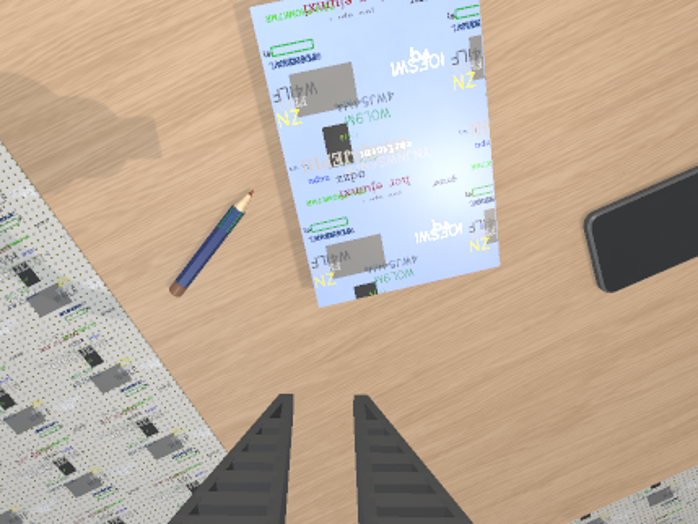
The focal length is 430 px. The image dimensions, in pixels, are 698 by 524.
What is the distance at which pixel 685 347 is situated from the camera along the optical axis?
0.42 metres

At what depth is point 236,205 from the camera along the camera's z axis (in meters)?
0.29

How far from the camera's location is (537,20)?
286 mm

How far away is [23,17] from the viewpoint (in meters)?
0.24

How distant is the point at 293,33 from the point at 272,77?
0.094 ft

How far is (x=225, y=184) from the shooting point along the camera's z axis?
29.6cm

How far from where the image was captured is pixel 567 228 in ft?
1.15

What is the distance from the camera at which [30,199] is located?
97.6 centimetres

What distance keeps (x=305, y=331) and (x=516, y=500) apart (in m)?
0.29

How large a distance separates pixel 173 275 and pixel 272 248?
0.254 feet

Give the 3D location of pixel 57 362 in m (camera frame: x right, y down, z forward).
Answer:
(-0.795, 0.268, 1.149)

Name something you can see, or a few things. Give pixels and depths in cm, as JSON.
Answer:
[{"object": "book", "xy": [384, 131], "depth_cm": 27.4}, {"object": "phone", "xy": [684, 217], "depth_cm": 35.4}, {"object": "pencil", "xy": [210, 246], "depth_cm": 30.2}]

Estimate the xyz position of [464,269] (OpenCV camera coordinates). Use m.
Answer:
(0.084, 0.004, 0.322)

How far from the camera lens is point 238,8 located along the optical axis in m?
0.25
